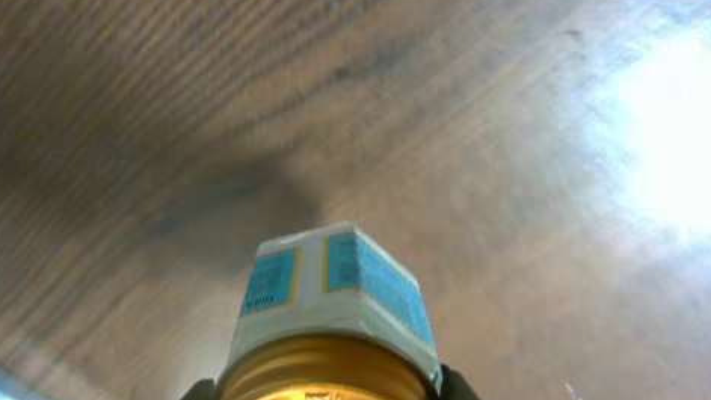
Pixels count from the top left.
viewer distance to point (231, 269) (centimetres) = 14.8
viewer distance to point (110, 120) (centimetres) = 12.6
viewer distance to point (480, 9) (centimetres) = 12.1
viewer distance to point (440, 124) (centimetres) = 13.2
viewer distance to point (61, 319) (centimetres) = 15.4
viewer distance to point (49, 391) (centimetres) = 16.9
